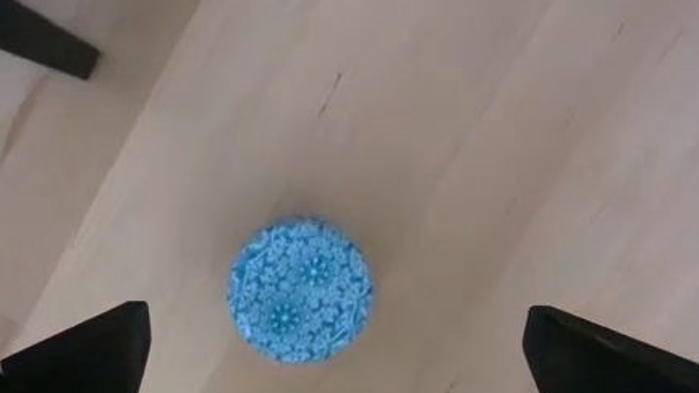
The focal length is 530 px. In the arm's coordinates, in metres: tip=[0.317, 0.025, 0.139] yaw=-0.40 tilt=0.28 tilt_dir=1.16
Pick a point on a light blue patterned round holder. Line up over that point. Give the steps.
Light blue patterned round holder: pixel (298, 290)
Where the gripper would land: (311, 263)
Error right in the image ≈ -0.006 m
Error up in the image ≈ -0.011 m
Image right, in the arm's axes = (cos(yaw), sin(yaw)) = (cos(-0.40), sin(-0.40)) = (0.921, -0.389)
Image up, in the arm's axes = (-sin(yaw), cos(yaw)) = (0.389, 0.921)
Move = error right × image right + error up × image up = -0.006 × (0.921, -0.389) + (-0.011) × (0.389, 0.921) = (-0.010, -0.008) m
New position = tip + move = (0.317, 0.025) + (-0.010, -0.008) = (0.307, 0.017) m
Distance to move = √((-0.010)² + (-0.008)²) = 0.013 m
Lined up to begin with (within 0.02 m)? 0.013 < 0.02, so yes
